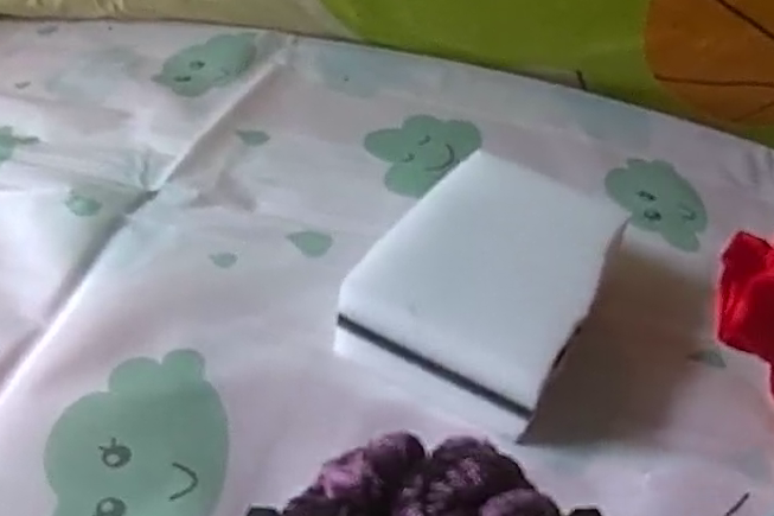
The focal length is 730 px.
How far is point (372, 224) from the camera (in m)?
0.244
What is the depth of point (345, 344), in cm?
19.4
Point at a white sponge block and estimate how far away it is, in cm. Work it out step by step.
Pixel: (472, 298)
Edge pixels: (387, 231), (574, 329)
Size in pixels = √((574 - 387)² + (329 - 231)²) = 211 px
Physical size ≈ 5.7 cm
Distance = focal length · physical size / size in pixels = 730 · 5.7 / 211 = 19.7 cm
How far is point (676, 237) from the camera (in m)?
0.269
